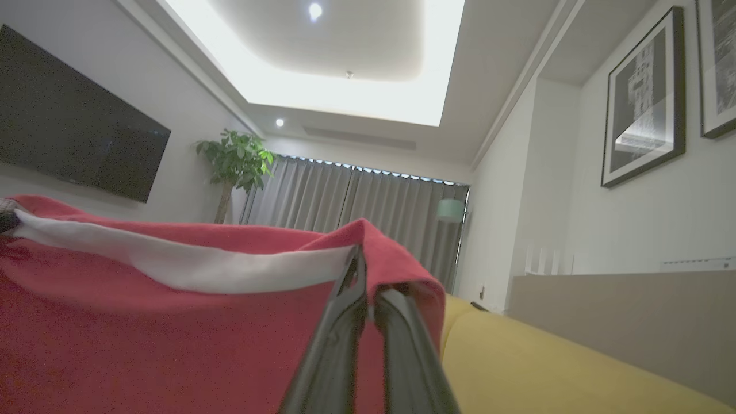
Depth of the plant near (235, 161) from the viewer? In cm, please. 308.5 centimeters.
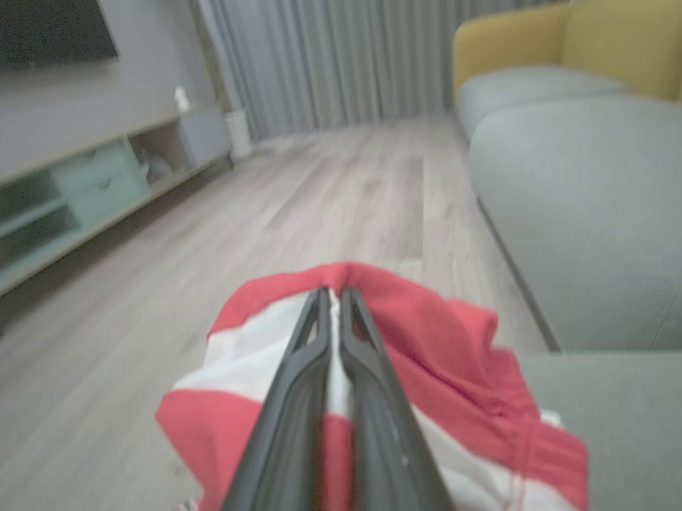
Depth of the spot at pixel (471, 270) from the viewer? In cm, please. 105.7 centimeters.
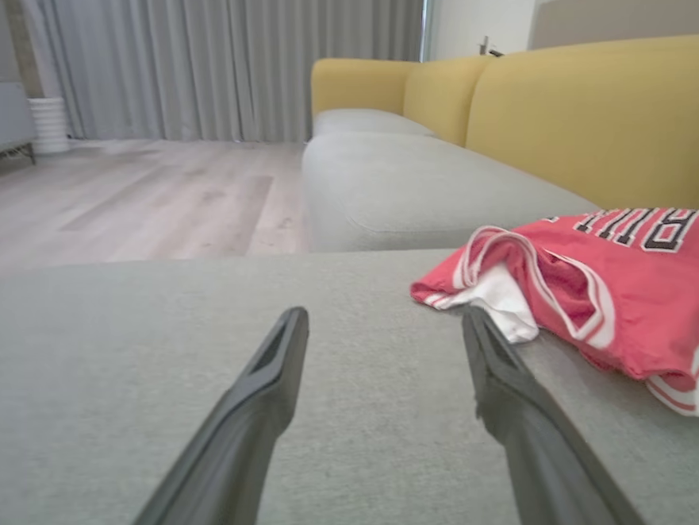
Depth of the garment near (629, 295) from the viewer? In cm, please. 24.2 centimeters.
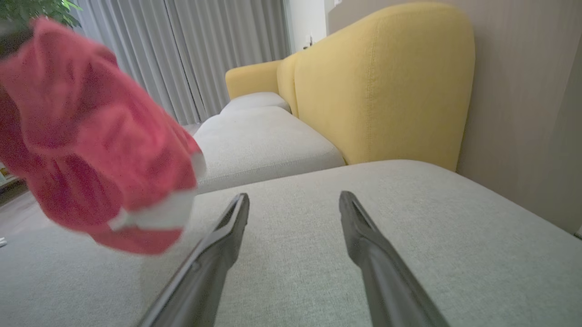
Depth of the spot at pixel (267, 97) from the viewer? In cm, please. 216.5 centimeters.
